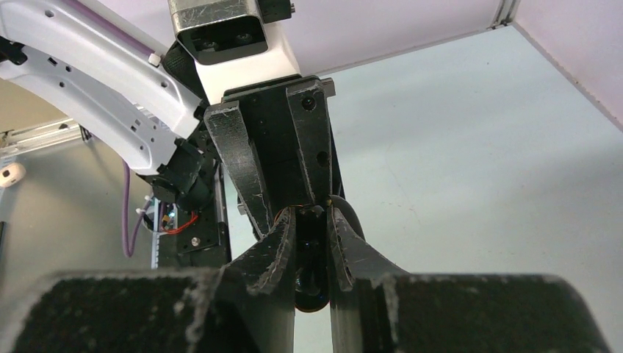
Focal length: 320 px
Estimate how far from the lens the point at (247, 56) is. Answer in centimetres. 18.2 centimetres
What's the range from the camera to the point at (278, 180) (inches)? 8.5 inches
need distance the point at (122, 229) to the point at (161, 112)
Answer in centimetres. 37.5 centimetres
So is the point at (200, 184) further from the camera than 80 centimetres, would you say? no
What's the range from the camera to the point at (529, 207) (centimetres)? 49.7 centimetres
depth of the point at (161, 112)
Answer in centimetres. 30.2 centimetres
